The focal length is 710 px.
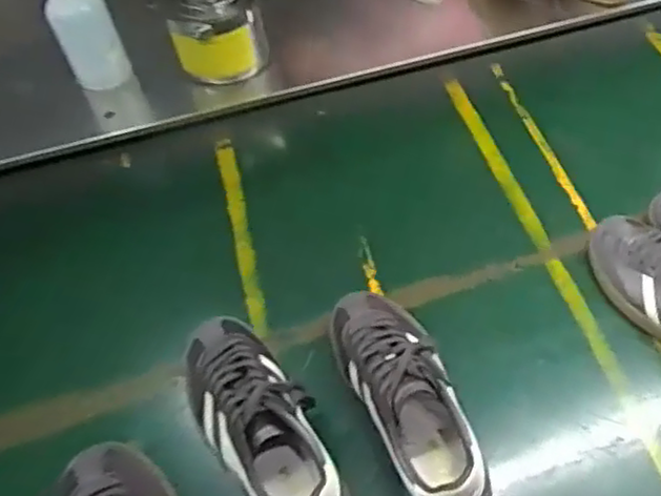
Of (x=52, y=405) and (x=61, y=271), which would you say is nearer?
(x=52, y=405)

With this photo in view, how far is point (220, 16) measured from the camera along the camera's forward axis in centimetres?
98.2

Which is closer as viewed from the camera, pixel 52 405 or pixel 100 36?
pixel 52 405

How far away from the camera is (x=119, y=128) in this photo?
1061mm

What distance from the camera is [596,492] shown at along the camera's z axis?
2.159 ft

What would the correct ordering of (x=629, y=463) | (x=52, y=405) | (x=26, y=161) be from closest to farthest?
(x=629, y=463) < (x=52, y=405) < (x=26, y=161)

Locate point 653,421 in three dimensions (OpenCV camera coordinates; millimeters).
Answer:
(328, 176, 693)

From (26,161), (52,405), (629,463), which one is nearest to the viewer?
(629,463)

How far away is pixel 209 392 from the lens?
0.734 m

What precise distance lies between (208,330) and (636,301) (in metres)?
0.464

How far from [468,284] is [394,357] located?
0.193m

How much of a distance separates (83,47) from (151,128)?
13.6cm

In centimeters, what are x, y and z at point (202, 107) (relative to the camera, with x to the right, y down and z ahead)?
(-18.5, -21.4, 108.8)

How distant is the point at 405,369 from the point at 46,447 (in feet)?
1.351

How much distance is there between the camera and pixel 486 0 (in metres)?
1.199

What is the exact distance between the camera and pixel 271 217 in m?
1.135

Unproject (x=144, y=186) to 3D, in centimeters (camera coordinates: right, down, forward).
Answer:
(-26.2, -9.4, 108.1)

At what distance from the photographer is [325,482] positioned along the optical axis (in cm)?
62.7

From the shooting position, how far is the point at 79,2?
942 millimetres

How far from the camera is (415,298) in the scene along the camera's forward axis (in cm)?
81.5

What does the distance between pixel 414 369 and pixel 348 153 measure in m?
0.517

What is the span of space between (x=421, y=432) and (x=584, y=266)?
11.11 inches
